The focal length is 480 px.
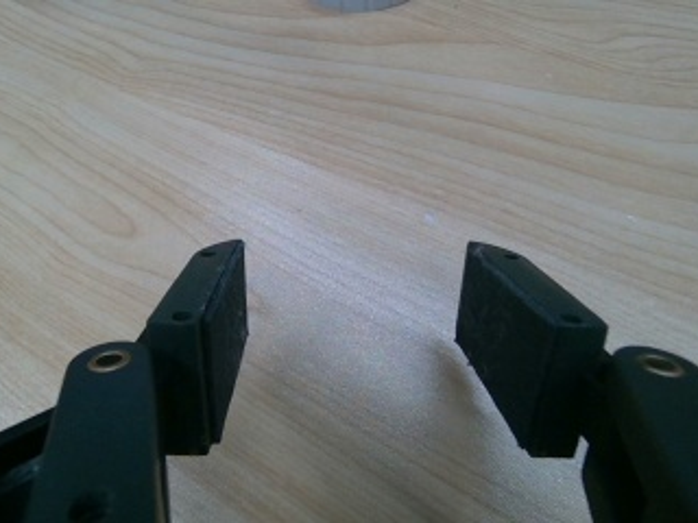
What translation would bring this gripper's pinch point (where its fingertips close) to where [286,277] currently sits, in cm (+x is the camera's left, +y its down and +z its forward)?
(1.8, -0.2, 1.5)

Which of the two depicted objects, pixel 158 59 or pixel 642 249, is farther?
pixel 158 59

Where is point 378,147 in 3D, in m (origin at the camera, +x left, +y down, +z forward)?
(-0.009, -0.037, 0.153)

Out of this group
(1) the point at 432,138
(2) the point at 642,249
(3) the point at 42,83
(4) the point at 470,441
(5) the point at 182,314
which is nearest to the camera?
(5) the point at 182,314

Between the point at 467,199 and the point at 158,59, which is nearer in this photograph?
the point at 467,199

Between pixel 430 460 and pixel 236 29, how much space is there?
175mm

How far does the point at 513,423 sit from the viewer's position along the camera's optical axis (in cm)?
8.1

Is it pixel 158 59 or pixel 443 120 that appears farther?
pixel 158 59

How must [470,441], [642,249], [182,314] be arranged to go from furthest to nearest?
[642,249] > [470,441] > [182,314]

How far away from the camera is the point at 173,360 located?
0.220 ft

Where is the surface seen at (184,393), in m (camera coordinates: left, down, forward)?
(0.024, 0.020, 0.068)

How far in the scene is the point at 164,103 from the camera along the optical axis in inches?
6.60

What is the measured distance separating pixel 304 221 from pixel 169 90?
3.22 inches

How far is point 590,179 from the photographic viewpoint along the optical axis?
0.472 ft

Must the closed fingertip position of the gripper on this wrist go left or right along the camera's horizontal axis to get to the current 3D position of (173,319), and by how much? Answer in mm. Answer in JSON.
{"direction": "left", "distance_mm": 26}

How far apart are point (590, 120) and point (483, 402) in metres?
0.102

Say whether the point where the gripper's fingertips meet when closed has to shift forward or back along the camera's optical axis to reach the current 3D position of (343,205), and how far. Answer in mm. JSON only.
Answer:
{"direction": "forward", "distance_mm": 28}

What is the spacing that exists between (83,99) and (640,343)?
0.194m

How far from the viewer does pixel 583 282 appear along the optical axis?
0.126 metres

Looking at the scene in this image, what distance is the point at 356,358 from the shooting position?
0.379 ft

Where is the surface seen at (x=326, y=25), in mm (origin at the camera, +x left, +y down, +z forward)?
(9, -95, 189)

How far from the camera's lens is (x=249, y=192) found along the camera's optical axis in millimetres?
144

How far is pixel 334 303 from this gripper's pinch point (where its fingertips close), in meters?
0.013

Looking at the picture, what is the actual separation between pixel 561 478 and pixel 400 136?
0.345 ft

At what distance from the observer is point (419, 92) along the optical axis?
0.545 feet

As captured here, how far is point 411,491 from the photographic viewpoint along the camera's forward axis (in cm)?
10.0
